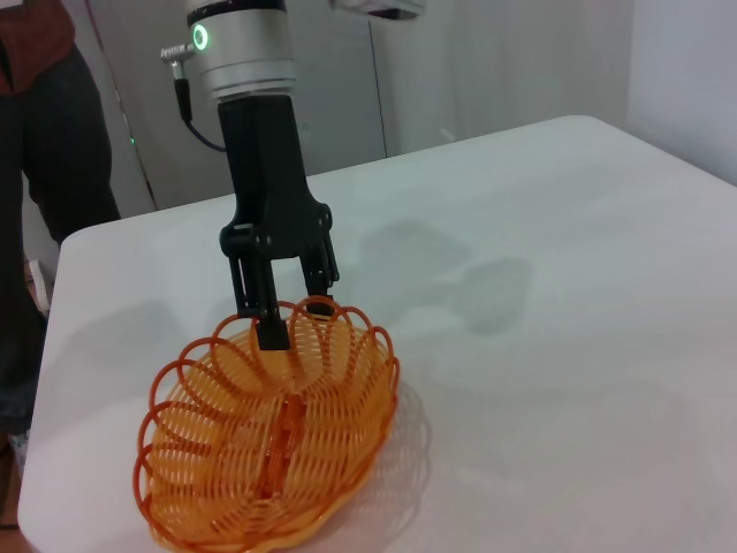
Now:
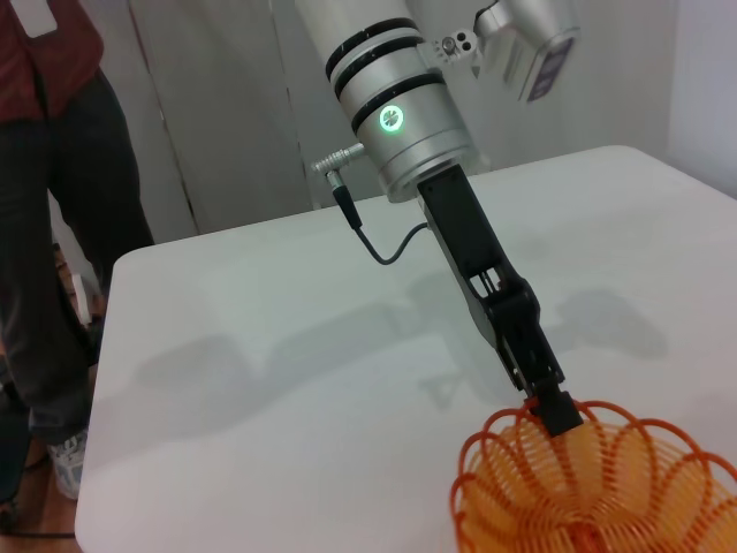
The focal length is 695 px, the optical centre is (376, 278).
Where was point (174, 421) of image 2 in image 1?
[126, 395]
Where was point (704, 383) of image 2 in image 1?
[663, 342]
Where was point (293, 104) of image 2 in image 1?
hidden
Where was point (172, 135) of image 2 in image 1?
[130, 116]
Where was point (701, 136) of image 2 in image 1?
[661, 102]
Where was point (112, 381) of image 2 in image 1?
[61, 358]
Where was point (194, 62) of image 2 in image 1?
[151, 41]
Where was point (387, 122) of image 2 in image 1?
moved
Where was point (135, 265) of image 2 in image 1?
[89, 240]
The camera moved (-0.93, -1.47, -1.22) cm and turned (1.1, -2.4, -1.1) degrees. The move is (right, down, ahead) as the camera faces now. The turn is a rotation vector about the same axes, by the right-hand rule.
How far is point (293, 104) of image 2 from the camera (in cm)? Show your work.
Same point in image 1: hidden, so can't triangulate
Depth by eye ≈ 192.9 cm
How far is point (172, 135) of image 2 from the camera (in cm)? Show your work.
Same point in image 1: (130, 116)
Lens distortion: small
Without the rotation = (130, 116) rotated by (-1.1, 2.4, 1.1) degrees = (166, 128)
Disparity in y = 128 - 135 = -7 px, too small to triangulate
Depth by eye ≈ 196.2 cm
